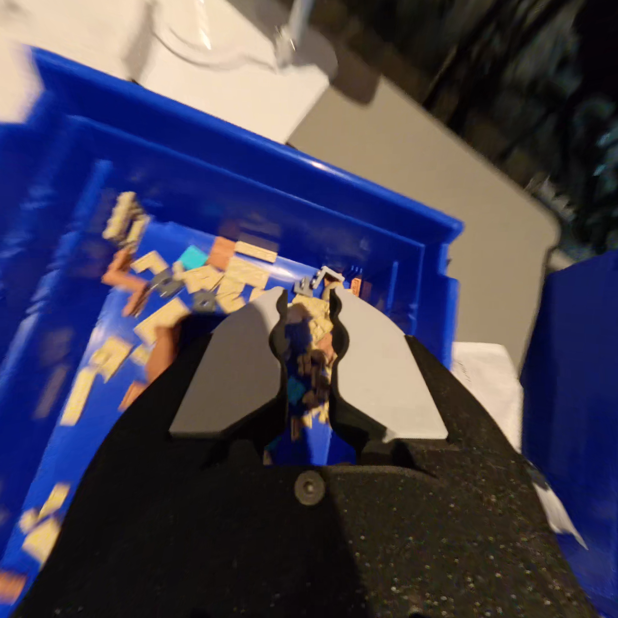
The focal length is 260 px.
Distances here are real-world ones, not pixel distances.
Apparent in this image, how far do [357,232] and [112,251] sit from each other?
0.16m

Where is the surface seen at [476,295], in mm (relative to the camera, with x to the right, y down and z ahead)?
(176, -14, 271)

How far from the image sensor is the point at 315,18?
1.28m

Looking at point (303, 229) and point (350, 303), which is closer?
point (350, 303)

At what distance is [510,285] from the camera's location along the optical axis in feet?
0.94

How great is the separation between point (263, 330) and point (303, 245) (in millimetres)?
117

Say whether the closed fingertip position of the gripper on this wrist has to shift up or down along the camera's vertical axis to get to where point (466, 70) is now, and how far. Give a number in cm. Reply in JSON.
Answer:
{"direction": "up", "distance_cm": 138.0}

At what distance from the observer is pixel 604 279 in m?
0.24

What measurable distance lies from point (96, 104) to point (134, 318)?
0.12 meters

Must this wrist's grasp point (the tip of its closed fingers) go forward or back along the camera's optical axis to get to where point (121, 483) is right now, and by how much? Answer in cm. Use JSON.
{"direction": "back", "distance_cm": 9.1}

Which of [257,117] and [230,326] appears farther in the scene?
[257,117]

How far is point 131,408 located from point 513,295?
34.9 centimetres

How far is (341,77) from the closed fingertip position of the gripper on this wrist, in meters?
0.27

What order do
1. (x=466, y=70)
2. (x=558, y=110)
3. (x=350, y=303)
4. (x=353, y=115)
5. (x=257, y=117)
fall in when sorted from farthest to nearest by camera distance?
(x=466, y=70) → (x=558, y=110) → (x=353, y=115) → (x=257, y=117) → (x=350, y=303)

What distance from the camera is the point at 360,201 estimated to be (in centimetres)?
14.5

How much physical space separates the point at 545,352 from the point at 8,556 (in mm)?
448

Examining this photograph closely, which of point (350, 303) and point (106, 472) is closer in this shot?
point (106, 472)

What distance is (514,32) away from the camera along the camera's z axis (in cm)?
161.6

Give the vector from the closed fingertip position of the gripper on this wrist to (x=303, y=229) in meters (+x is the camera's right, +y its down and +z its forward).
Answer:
(-0.004, -0.045, 0.034)

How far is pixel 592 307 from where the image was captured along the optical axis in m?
0.24

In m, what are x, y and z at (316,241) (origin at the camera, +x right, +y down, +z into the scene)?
(0.005, -0.049, 0.188)

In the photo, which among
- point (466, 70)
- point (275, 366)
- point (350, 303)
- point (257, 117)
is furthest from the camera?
point (466, 70)

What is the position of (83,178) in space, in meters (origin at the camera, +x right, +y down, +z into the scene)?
(-0.121, -0.070, 0.139)

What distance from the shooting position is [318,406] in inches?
8.04

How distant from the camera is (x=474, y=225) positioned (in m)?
0.29

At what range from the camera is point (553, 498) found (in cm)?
17.2

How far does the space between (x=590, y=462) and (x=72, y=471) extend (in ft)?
1.23
